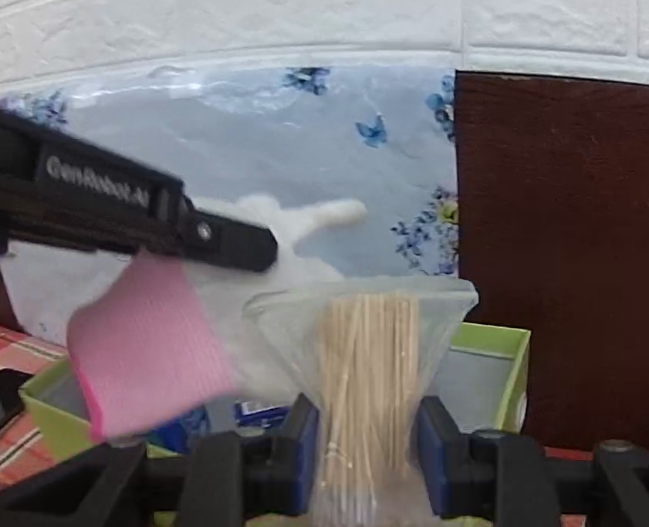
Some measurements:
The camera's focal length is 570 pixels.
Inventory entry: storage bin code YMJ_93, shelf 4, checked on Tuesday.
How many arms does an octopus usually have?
An octopus usually has eight arms.

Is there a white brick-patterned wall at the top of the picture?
Yes, there is

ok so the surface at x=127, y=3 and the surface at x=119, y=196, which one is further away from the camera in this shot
the surface at x=127, y=3

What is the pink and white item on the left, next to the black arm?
A glove with a pink cuff

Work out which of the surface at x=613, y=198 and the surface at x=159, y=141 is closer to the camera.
the surface at x=613, y=198

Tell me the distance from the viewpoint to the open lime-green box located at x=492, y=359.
0.337 m

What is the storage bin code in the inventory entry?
YMJ_93

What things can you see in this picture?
Gripper arms, a bag of thin wooden sticks, a pink-and-white glove, a green box, floral sheet

